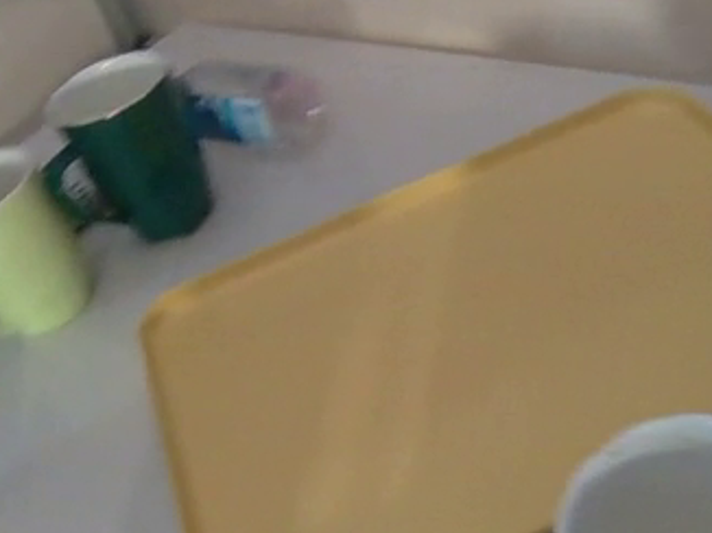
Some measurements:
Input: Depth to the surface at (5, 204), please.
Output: 51.1 cm
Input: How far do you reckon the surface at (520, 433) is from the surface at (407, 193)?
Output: 20.7 cm
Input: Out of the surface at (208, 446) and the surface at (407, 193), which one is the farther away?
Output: the surface at (407, 193)
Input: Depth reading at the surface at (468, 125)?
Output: 62.4 cm
